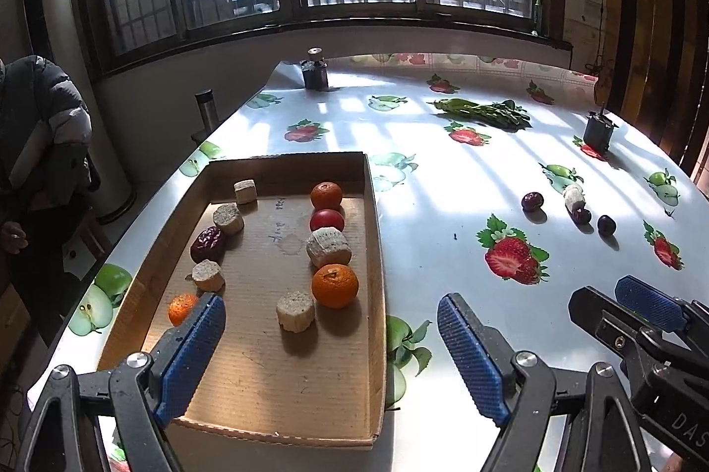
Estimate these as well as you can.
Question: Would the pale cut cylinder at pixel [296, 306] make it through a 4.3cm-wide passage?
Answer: Yes.

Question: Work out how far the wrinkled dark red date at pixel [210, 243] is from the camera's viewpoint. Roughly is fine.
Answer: 27cm.

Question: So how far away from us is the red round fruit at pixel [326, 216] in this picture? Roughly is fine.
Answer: 28cm.

